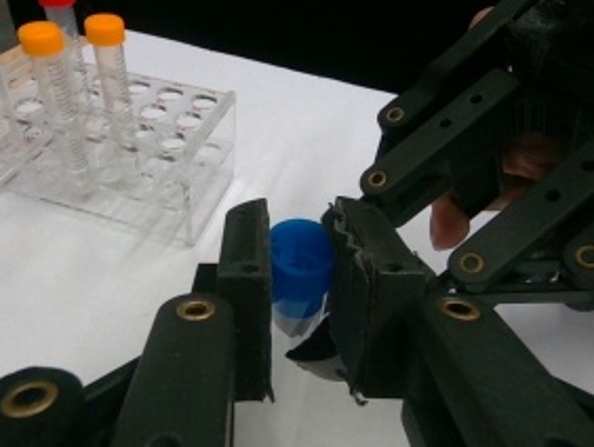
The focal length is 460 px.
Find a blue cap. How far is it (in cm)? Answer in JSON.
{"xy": [298, 239], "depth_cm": 10.0}
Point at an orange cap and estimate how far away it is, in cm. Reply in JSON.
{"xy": [41, 39], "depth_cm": 23.8}
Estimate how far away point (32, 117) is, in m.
0.28
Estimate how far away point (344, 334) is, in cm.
8.9
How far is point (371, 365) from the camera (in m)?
0.08
